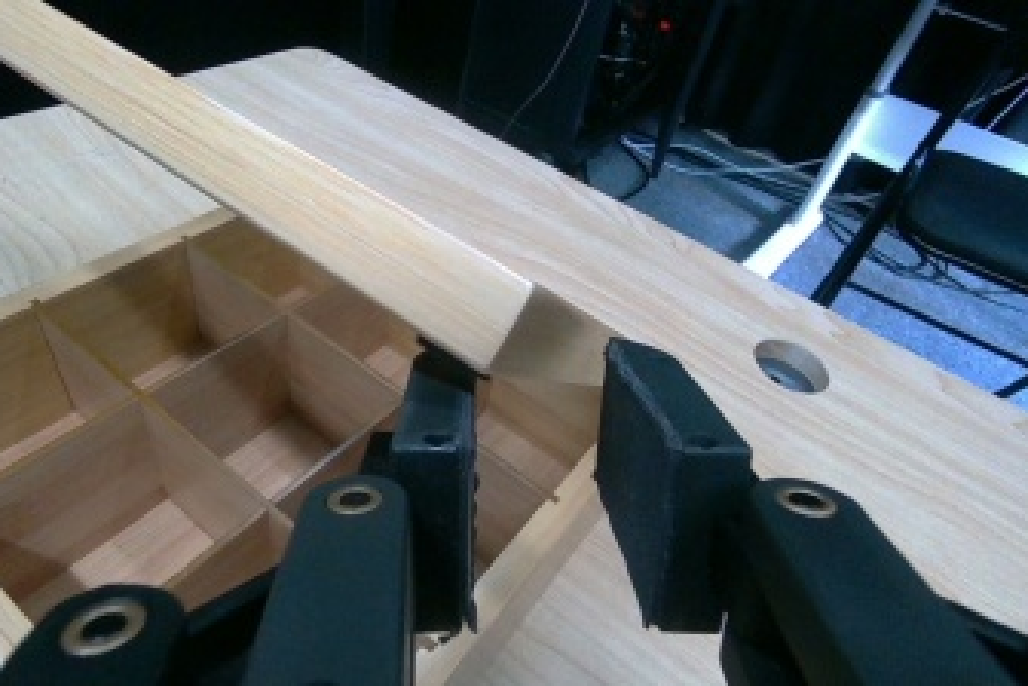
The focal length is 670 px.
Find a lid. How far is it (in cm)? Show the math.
Pixel: (286, 185)
Edges: (241, 214), (283, 143)
Size in the image = √((283 - 241)² + (214 - 143)²) = 82 px
Actual size ≈ 1.2 cm
Distance from the camera = focal length × actual size / size in the image = 670 × 1.2 / 82 = 9.8 cm
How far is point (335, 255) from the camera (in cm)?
9.0
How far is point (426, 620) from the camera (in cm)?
7.9
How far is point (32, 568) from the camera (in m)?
0.241
